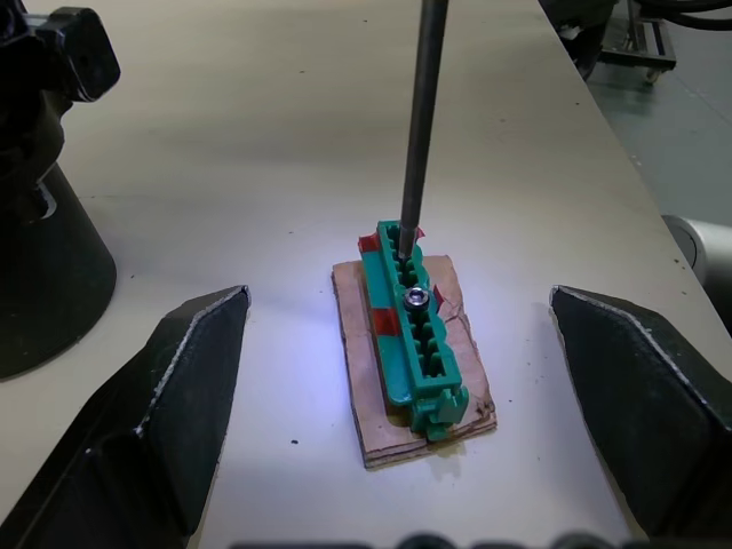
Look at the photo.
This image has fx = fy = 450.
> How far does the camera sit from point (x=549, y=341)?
About 103 mm
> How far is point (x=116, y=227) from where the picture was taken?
About 130 mm
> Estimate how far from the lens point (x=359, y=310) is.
About 104 mm
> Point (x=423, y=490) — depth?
About 82 mm
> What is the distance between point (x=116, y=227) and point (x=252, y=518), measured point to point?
About 92 mm
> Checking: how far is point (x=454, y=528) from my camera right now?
About 77 mm
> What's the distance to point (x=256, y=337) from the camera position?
About 105 mm
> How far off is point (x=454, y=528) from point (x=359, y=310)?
About 47 mm
